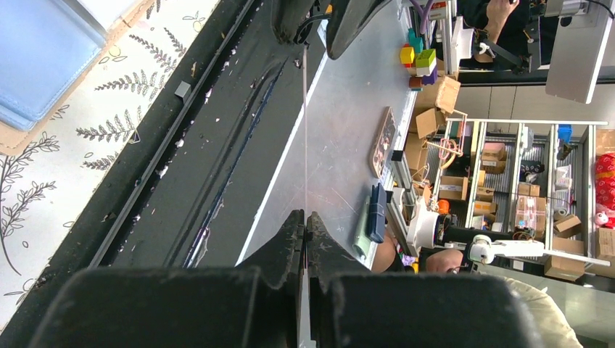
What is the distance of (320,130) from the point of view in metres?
0.432

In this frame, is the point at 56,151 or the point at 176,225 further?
the point at 176,225

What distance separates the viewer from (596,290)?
2845 millimetres

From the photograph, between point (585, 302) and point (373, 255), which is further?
point (585, 302)

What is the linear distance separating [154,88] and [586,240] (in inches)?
155.72

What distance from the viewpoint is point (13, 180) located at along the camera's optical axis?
0.527 feet

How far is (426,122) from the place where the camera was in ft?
10.545

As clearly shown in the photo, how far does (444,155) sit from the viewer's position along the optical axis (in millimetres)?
3836

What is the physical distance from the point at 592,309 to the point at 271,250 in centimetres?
392.9

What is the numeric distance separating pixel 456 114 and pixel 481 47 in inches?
113.35

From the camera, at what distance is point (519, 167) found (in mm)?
3527

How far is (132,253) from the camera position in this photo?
0.221 meters

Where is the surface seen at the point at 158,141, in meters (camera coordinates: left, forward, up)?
(0.112, 0.232, 0.027)

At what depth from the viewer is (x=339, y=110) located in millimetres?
474

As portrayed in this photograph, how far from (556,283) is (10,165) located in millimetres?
3955

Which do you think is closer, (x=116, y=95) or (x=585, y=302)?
(x=116, y=95)

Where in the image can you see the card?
(304, 145)

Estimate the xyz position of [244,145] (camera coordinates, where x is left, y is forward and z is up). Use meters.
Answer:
(0.063, 0.304, 0.031)
